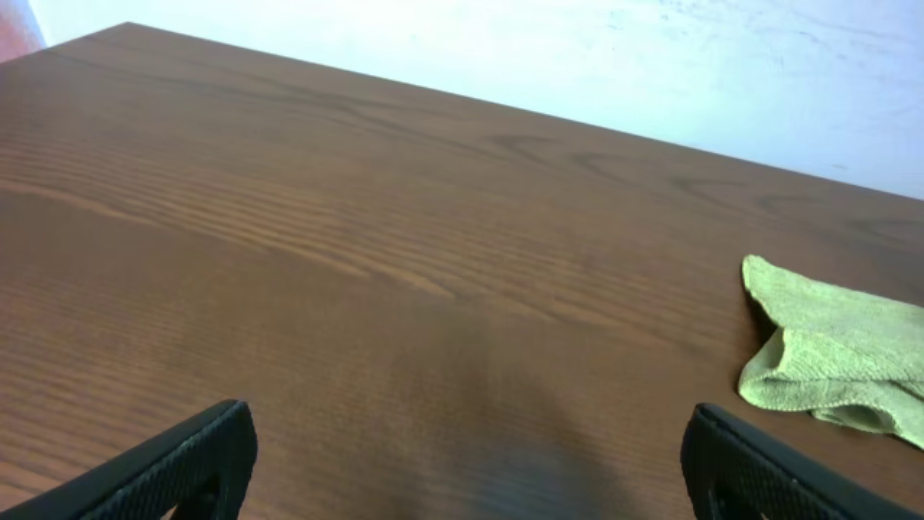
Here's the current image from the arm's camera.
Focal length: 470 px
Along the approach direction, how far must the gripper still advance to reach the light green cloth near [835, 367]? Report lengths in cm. 19.4 centimeters.
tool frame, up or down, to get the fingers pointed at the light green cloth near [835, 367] Down.
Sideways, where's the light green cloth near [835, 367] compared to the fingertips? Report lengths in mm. 264 millimeters to the right.
